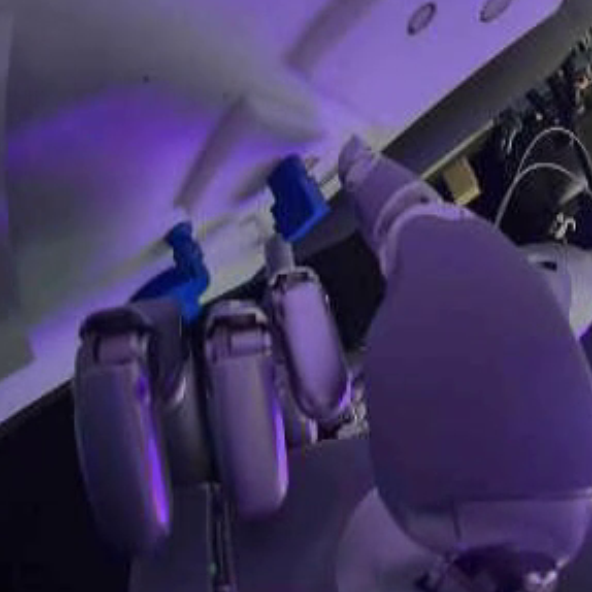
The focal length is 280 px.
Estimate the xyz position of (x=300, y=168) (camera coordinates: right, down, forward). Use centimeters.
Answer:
(0.1, -4.5, 11.9)

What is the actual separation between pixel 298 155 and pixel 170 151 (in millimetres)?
61

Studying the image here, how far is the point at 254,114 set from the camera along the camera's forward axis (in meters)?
0.09

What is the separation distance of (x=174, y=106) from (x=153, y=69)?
0.54 inches

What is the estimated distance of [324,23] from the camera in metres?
0.07

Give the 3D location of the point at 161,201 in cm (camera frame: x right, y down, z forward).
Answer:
(-5.3, -2.8, 10.2)

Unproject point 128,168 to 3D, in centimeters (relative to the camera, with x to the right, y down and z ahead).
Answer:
(-5.2, -2.9, 7.6)

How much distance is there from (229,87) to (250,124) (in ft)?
0.06

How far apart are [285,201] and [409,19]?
0.252ft

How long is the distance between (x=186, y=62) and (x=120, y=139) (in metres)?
0.02

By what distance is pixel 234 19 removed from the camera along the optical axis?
0.05 meters

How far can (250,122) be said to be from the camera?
0.297 feet

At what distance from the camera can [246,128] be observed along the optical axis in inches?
3.65

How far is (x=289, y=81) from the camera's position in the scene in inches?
3.28

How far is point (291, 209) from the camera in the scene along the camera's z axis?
0.12 meters

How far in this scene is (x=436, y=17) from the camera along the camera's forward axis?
7.3cm

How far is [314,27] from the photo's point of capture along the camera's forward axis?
67 millimetres

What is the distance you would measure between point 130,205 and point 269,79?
0.06m
